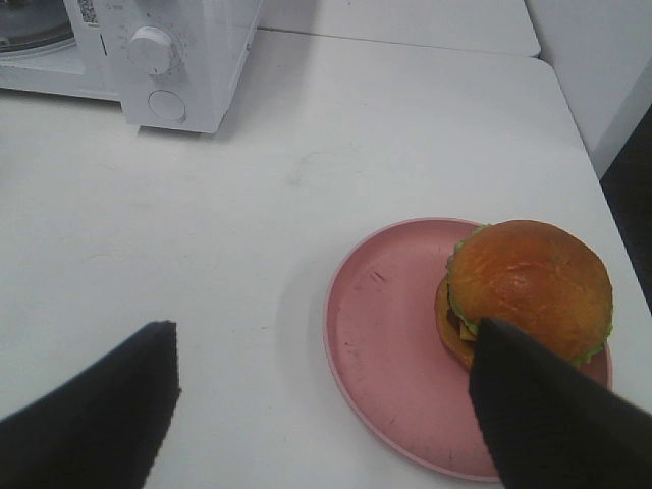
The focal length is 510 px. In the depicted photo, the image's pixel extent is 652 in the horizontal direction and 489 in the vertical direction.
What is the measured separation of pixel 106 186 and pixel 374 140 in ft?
0.906

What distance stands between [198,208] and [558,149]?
395mm

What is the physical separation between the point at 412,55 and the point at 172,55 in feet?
1.131

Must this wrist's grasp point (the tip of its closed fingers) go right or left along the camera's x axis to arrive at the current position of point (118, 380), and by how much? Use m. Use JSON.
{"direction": "left", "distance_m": 0.036}

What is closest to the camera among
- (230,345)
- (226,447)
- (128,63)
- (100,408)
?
(100,408)

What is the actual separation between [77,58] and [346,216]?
301 mm

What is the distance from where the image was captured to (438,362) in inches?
15.14

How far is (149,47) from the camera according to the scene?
0.430 m

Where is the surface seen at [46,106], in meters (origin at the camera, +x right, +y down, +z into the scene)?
(-0.301, -0.127, 0.552)

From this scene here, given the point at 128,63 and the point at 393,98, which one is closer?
the point at 128,63

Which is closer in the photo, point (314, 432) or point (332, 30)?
point (314, 432)

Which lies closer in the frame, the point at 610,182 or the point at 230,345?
the point at 230,345

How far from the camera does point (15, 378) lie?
36.1 cm

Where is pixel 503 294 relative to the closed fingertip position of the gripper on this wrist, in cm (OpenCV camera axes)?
(11.4, 1.4, 20.7)

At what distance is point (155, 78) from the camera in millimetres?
472

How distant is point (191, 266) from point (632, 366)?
14.20 inches

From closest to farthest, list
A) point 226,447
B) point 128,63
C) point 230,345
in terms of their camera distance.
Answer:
1. point 226,447
2. point 230,345
3. point 128,63

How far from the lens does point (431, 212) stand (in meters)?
0.491

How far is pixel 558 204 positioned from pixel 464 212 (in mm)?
100

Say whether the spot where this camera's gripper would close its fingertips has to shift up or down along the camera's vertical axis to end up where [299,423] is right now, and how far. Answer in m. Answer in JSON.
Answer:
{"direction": "down", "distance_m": 0.106}

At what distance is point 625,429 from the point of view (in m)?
0.074

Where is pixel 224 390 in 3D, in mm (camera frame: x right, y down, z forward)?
(-72, 119, 365)

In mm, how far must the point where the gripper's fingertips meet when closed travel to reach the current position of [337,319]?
283

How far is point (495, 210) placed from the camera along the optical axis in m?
0.500

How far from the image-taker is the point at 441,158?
54.4cm

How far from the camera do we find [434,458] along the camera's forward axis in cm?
34.0

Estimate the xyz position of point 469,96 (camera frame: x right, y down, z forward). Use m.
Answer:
(0.174, -0.157, 0.623)
